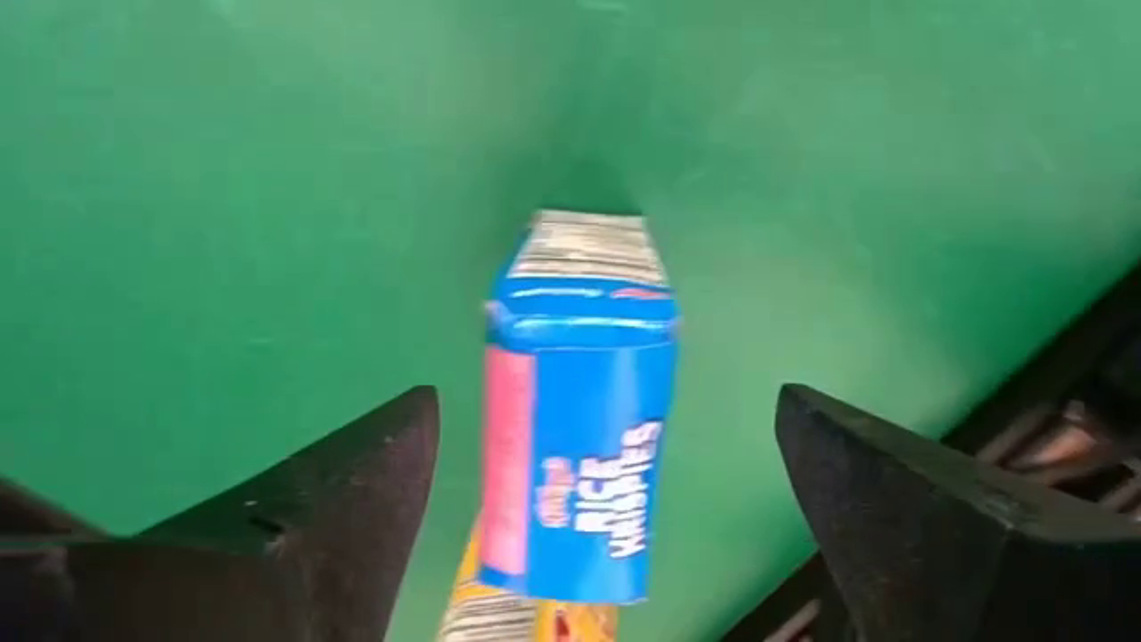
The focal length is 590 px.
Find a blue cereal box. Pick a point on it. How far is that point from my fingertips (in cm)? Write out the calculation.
Where the fingertips would meet: at (626, 420), depth ≈ 10.9 cm
Blue cereal box: at (580, 357), depth ≈ 11.7 cm
Ahead = object depth − fingertip depth = 11.7 − 10.9 = 0.8 cm
Right of the fingertips ≈ -0.8 cm
Down from the fingertips ≈ -1.1 cm
Total distance = √(ahead² + right² + down²) = √(0.8² + (-0.8)² + (-1.1)²) = 1.6 cm
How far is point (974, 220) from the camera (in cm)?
21.1
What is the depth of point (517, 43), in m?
0.213
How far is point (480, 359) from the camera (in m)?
0.257
